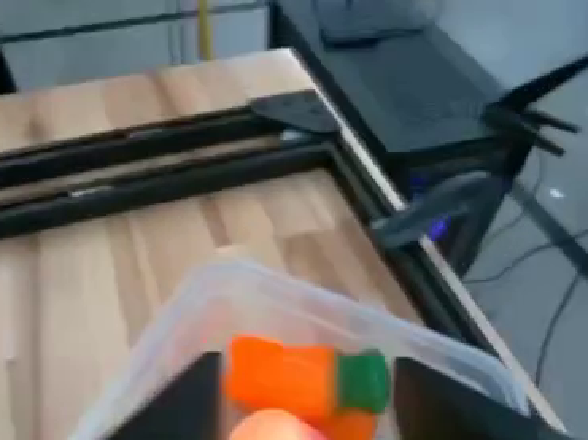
how far do the fingers have to go forward to get to the container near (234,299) -> Roughly 17.9 centimeters.
Left of the end effector or right of it, where's the container? -> Pretty sure it's left.
